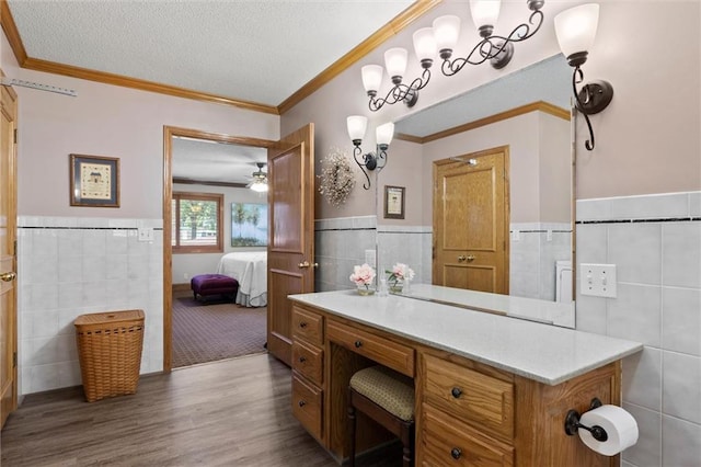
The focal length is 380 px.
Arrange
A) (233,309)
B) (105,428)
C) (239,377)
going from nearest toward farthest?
(105,428) < (239,377) < (233,309)

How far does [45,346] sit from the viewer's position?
2.89 m

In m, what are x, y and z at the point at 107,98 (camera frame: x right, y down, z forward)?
(-2.02, -1.13, 3.13)

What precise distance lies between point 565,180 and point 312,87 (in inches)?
93.3

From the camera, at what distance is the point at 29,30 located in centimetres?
245

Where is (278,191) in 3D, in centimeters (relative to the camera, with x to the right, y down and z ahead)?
(-68, -40, 357)

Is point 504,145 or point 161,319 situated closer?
point 504,145

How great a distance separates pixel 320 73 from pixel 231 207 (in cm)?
593

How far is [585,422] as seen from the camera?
1100mm

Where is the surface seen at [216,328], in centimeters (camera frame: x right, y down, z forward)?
(-171, 121, 479)

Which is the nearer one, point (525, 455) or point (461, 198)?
point (525, 455)

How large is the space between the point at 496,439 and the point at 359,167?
6.45 ft

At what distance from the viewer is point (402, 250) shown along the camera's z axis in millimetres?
2340

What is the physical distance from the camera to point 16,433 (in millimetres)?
2291

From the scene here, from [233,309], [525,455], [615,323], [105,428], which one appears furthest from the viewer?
[233,309]

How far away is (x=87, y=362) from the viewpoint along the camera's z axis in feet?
8.92

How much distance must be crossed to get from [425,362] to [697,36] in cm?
135

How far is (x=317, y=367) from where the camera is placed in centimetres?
204

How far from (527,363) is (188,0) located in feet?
8.03

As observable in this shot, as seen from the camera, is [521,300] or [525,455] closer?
[525,455]

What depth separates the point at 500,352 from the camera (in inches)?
46.9

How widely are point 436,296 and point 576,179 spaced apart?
0.91 m

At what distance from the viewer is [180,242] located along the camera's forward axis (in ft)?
25.6
